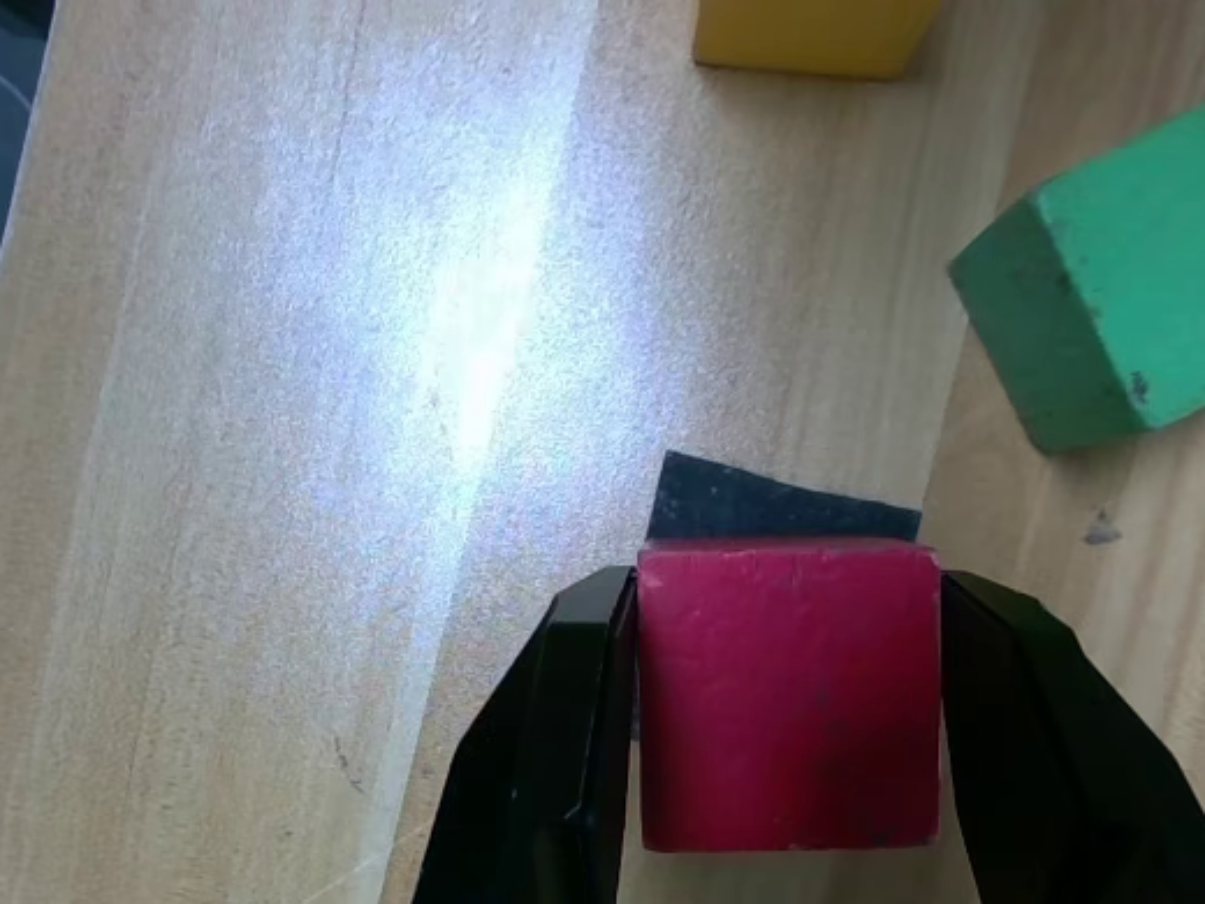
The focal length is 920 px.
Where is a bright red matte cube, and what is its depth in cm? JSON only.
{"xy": [789, 694], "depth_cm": 12.5}
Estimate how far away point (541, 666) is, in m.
0.10
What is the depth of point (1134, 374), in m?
0.14
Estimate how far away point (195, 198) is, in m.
0.17
